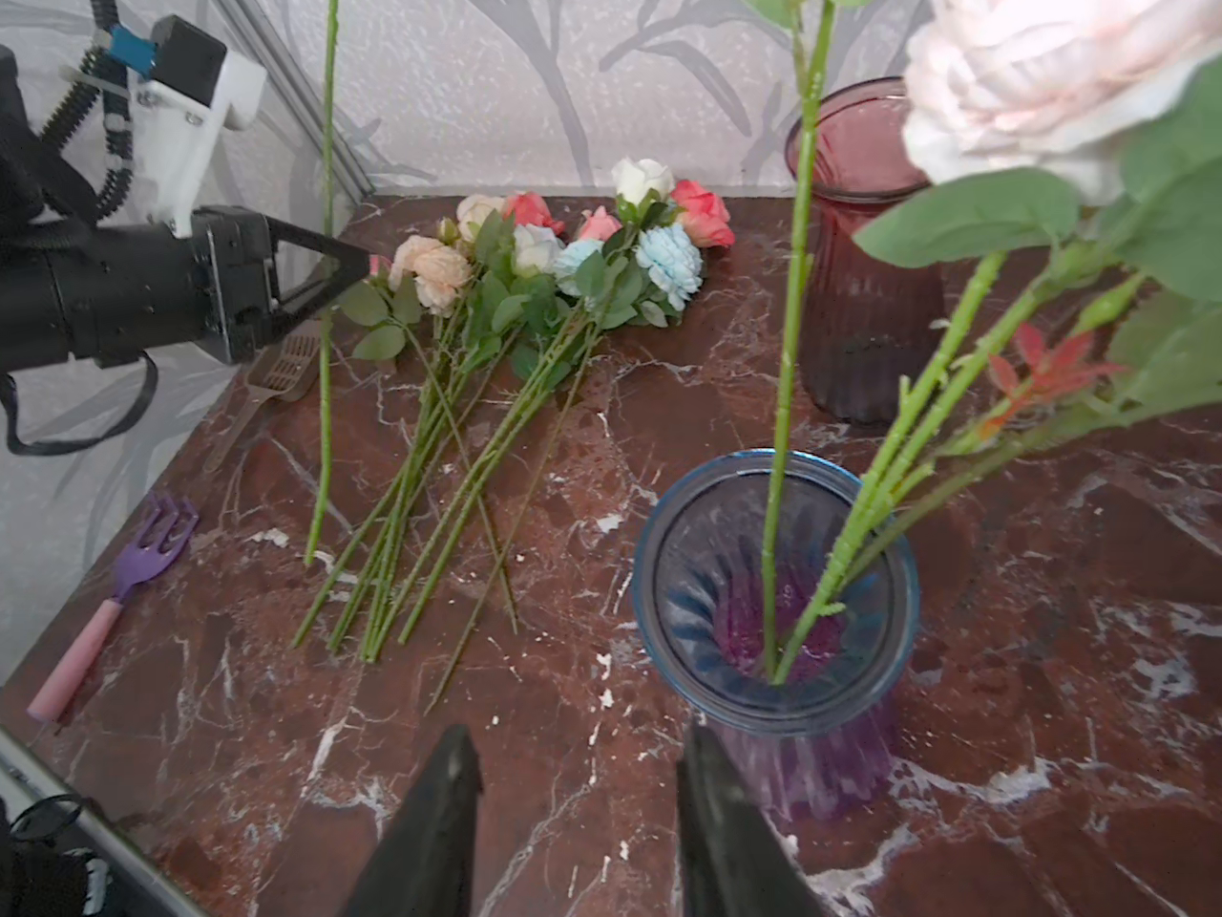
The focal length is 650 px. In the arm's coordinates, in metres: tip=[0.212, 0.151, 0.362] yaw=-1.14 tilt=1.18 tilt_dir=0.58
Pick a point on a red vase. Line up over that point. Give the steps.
Red vase: pixel (874, 306)
Going straight down, the gripper lands at: (780, 900)
Error right in the image ~ 0.128 m
Error up in the image ~ 0.276 m
Image right, in the arm's axes = (cos(yaw), sin(yaw)) = (cos(-1.14), sin(-1.14)) = (0.418, -0.909)
Image up, in the arm's axes = (-sin(yaw), cos(yaw)) = (0.909, 0.418)
Move = error right * image right + error up * image up = 0.128 * (0.418, -0.909) + 0.276 * (0.909, 0.418) = (0.304, -0.001) m
Target = tip + move = (0.212, 0.151) + (0.304, -0.001) = (0.516, 0.150) m
Length of the move = sqrt(0.304**2 + (-0.001)**2) = 0.304 m
Lined up already (within 0.02 m)? 0.304 >= 0.02, so no
